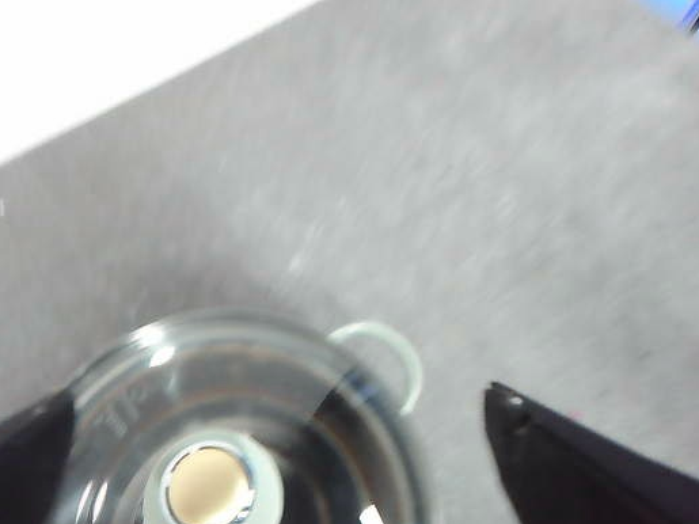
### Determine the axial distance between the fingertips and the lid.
212 millimeters from the fingertips.

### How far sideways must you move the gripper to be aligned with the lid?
45 millimeters right, approximately.

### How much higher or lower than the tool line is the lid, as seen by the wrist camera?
Nudge it 211 millimeters down.

